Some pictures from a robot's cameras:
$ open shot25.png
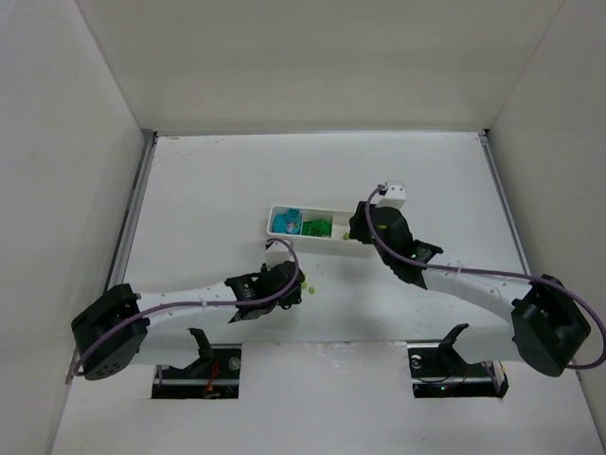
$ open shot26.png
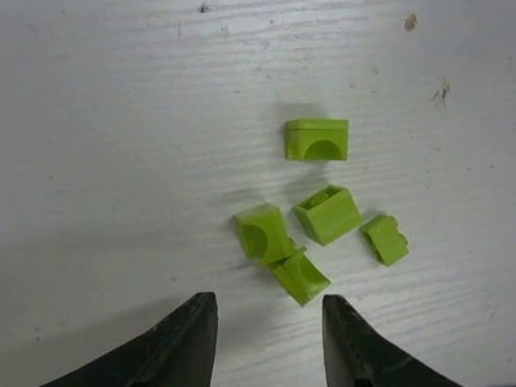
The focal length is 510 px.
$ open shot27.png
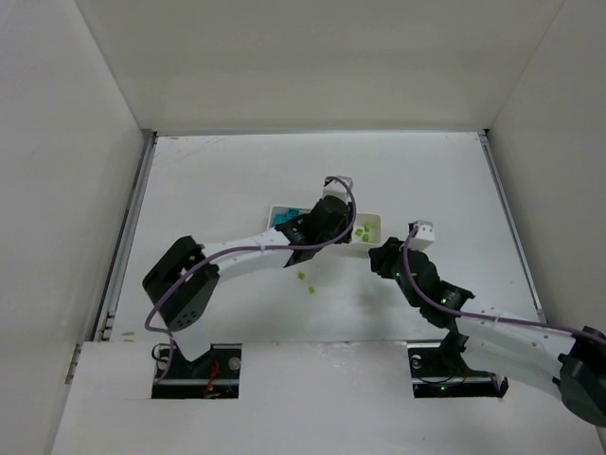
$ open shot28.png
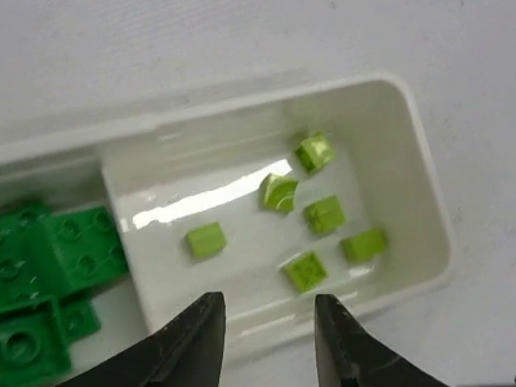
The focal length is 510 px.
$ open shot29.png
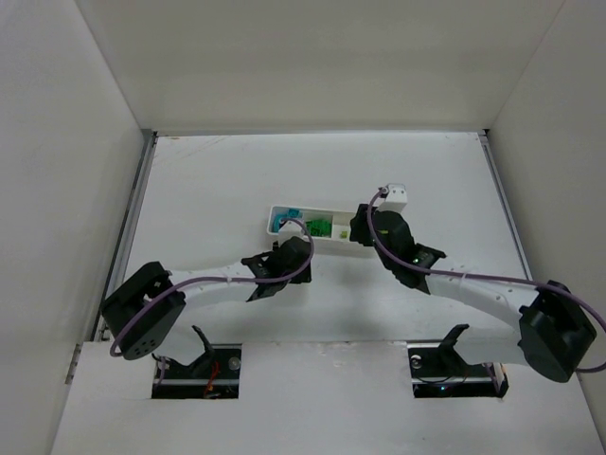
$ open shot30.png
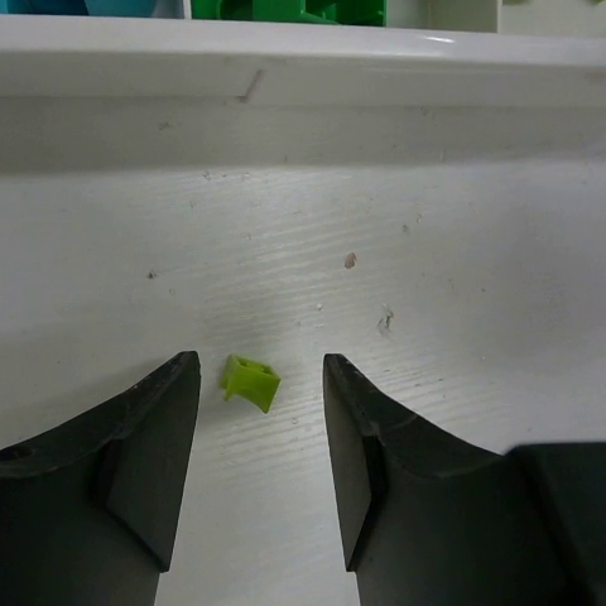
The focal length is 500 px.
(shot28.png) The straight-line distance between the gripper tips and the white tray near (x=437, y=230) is 10.7 centimeters.
